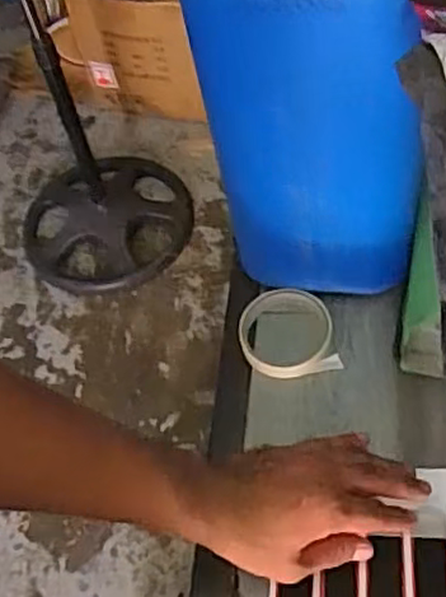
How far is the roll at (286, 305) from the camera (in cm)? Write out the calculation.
Endpoints: (237, 334), (333, 334)
Real size ≈ 9.2 cm
Apparent size = 333 − 237 = 96 px
Focal length ≈ 740 px
Depth = focal length × real size / apparent size = 740 × 9.2 / 96 = 70.9 cm
